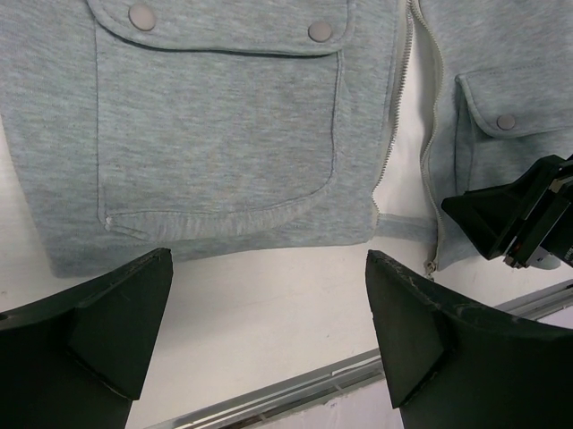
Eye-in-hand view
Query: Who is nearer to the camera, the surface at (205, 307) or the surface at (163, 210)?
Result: the surface at (163, 210)
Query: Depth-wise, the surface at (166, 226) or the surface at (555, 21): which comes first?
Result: the surface at (166, 226)
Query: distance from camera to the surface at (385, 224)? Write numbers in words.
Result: thirty-six centimetres
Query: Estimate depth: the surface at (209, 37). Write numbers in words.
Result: twenty-two centimetres
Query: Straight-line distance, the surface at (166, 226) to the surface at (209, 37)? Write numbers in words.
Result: twelve centimetres
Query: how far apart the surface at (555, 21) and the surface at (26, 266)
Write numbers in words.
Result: forty-nine centimetres
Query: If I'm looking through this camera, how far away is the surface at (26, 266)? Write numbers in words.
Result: twenty-one centimetres
